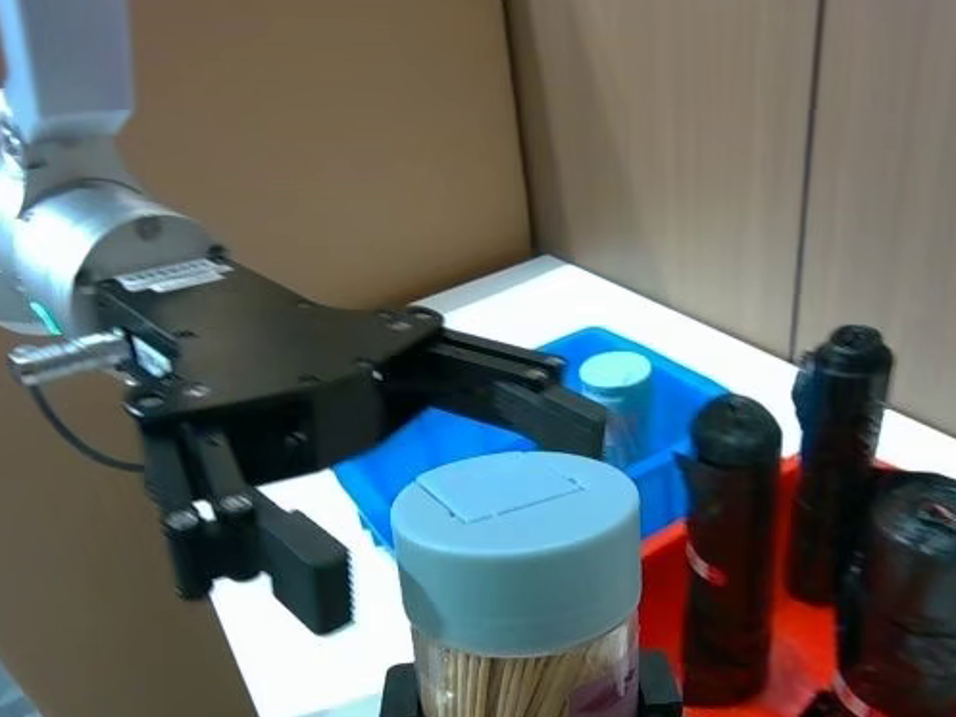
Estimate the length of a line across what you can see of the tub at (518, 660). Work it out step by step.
True size ≈ 4.2 cm
Opposite edges: (414, 661), (637, 634)
Apparent size = √((637 − 414)² + (661 − 634)²) = 225 px
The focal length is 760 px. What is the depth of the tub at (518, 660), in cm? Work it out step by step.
Distance from the camera = focal length × true size / apparent size = 760 × 4.2 / 225 = 14.2 cm
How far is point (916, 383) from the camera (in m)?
0.556
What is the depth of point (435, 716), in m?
0.143
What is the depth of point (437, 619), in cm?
13.4
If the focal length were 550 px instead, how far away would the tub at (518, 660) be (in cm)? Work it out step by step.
Distance from the camera = focal length × true size / apparent size = 550 × 4.2 / 225 = 10.3 cm
